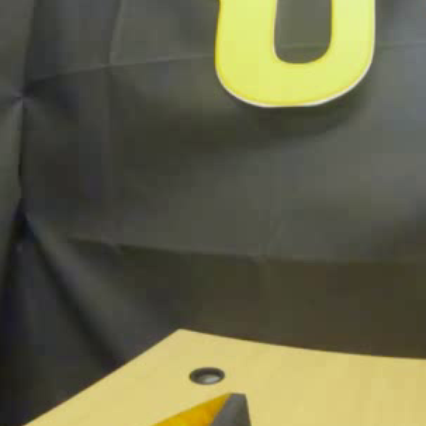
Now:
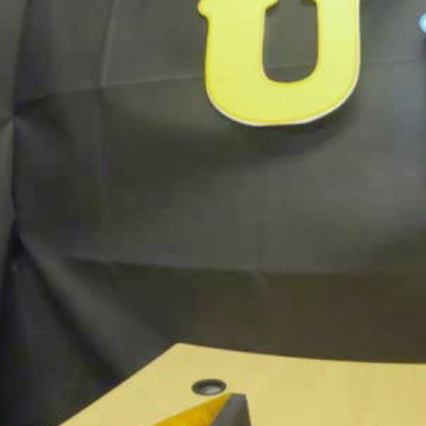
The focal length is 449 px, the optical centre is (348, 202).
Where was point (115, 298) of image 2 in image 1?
[118, 282]
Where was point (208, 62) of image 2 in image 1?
[219, 42]
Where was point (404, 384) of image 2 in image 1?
[408, 380]
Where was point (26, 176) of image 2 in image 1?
[32, 156]
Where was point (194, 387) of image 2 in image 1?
[193, 375]
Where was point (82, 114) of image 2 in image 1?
[90, 94]
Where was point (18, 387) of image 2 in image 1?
[17, 371]
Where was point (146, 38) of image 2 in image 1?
[158, 18]
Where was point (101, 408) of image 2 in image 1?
[99, 390]
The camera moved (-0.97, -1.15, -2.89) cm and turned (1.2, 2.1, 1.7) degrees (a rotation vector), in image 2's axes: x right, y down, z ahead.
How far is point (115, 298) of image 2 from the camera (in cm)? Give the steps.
Same point in image 1: (118, 282)
Lens distortion: too large to triangulate
Depth by eye ≈ 88.4 cm
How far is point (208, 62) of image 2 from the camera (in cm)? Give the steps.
Same point in image 1: (219, 42)
Lens distortion: too large to triangulate
Depth by eye ≈ 82.0 cm
